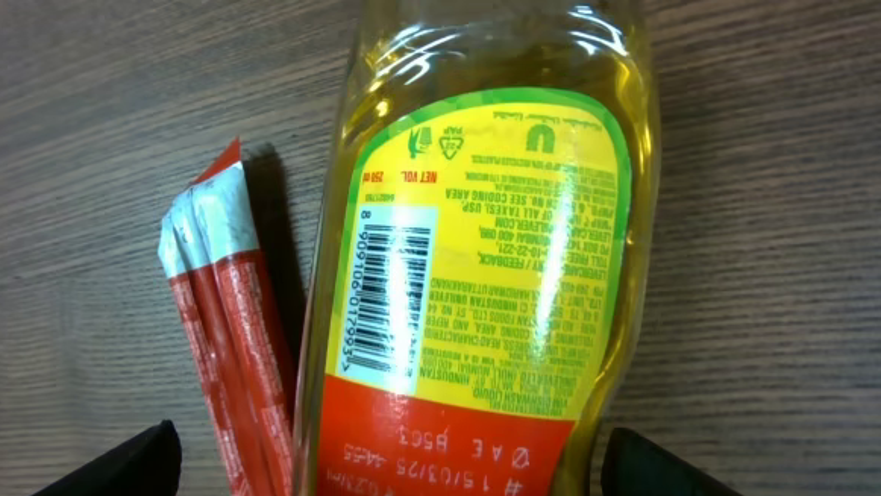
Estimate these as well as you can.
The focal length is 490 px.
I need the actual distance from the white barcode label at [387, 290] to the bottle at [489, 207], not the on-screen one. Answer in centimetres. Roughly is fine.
I get 2 cm.

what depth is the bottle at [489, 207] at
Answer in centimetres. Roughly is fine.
The depth is 8 cm.

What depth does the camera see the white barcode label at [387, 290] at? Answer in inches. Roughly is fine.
3 in or so.

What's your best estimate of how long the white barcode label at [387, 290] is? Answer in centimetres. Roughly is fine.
I make the white barcode label at [387, 290] about 3 cm.

